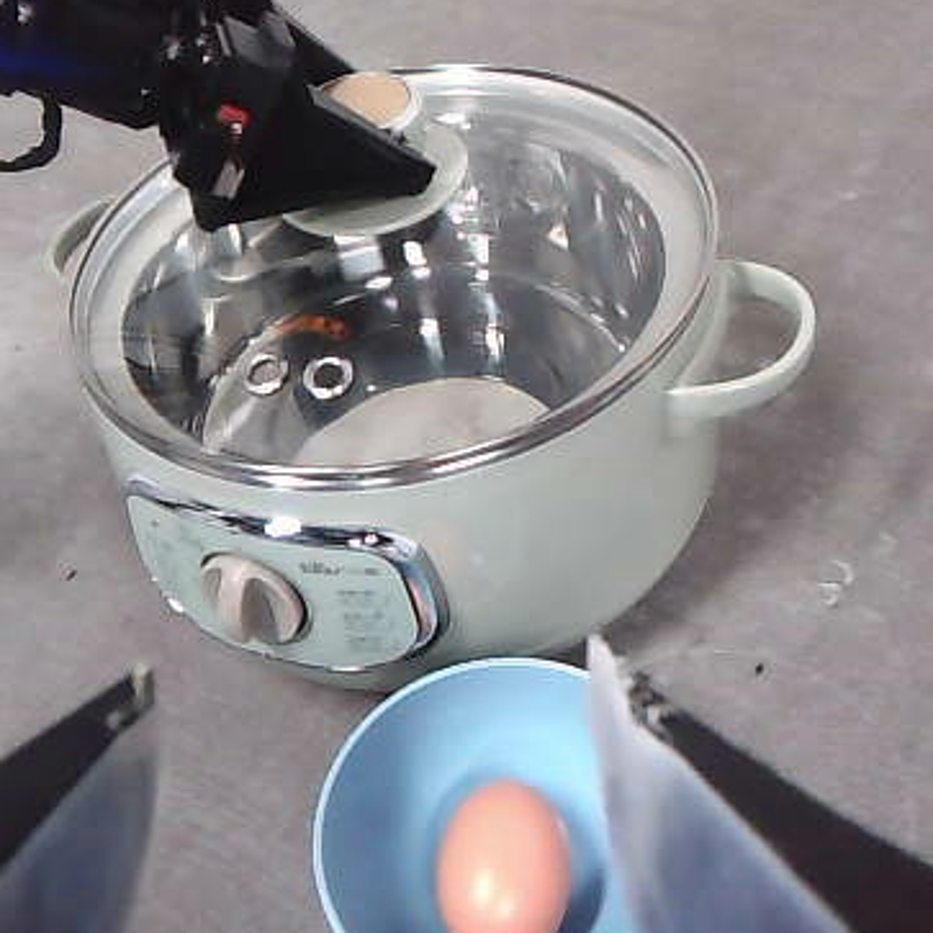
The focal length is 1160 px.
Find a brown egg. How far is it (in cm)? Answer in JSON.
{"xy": [507, 872], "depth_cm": 36.2}
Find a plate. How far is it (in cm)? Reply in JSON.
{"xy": [381, 798], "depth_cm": 38.9}
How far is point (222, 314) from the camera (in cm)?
48.2
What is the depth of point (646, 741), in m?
0.11
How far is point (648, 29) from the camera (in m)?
0.77
